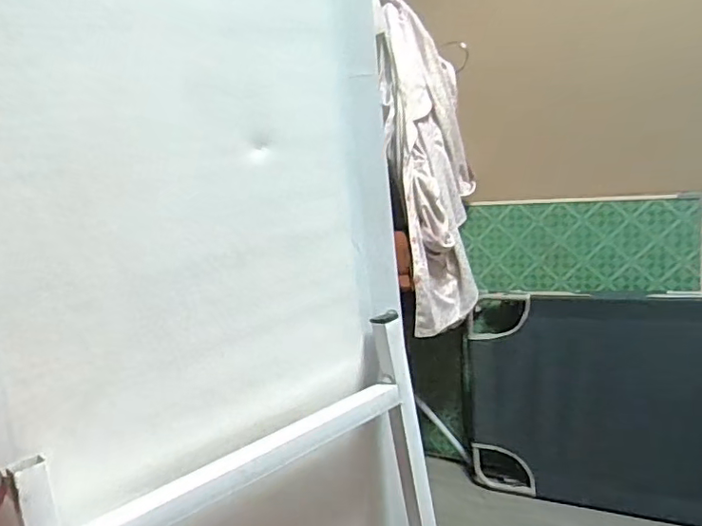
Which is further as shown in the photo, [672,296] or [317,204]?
[672,296]

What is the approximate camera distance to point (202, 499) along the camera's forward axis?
391 millimetres

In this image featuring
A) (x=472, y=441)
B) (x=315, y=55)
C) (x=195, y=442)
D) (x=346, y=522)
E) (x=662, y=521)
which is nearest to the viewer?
(x=195, y=442)

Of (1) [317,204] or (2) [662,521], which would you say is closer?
(1) [317,204]

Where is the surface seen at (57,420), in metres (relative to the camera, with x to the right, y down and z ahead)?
(-0.186, 0.100, 0.347)

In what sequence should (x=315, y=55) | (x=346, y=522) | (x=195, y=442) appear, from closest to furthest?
(x=195, y=442)
(x=315, y=55)
(x=346, y=522)

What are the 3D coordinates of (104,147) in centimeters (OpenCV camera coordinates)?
(-16.1, -7.5, 35.3)

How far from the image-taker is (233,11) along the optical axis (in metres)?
0.404

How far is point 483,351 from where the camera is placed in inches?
64.20

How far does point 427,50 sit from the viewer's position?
145.5cm

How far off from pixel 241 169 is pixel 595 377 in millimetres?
1377

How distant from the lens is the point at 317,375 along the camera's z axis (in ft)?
1.602

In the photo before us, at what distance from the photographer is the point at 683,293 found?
1464 millimetres

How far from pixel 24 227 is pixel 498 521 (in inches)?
61.59

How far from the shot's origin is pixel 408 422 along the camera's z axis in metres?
0.517

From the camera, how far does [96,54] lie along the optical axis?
0.344 metres

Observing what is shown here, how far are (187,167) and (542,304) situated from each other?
132.7 cm

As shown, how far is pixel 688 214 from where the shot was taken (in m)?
1.471

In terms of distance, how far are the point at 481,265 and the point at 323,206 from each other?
128.9cm

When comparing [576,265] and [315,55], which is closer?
[315,55]

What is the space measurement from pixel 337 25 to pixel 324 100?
6.8 centimetres

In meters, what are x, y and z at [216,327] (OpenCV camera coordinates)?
(-0.102, 0.048, 0.417)

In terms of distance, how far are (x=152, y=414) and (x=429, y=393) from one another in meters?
1.433
